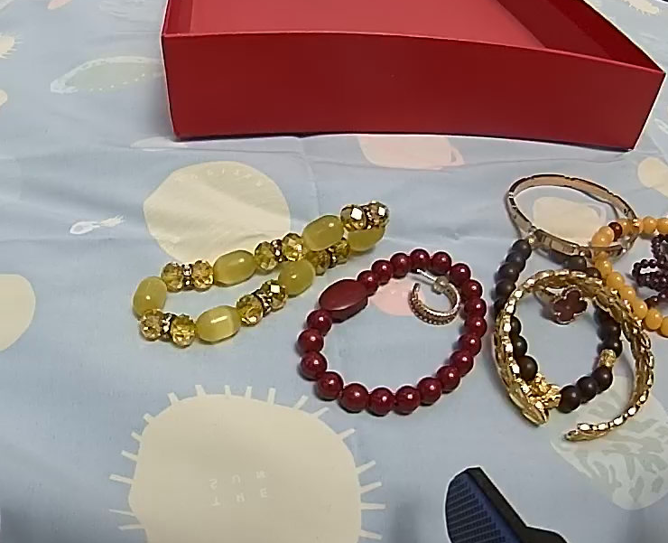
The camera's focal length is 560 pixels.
**Question:** does the spot at x=377, y=179 sit closer to the lens than the spot at x=204, y=474 does
True or false?
**Answer:** false

**Question:** Depth estimate for the spot at x=410, y=432, please. (in cm) Tell me briefly.
**Answer:** 15.1 centimeters, roughly.

**Question:** So how far is the spot at x=318, y=483 from the spot at x=410, y=432? (in cm) Tell me briefly.
**Answer:** 3.0 centimeters

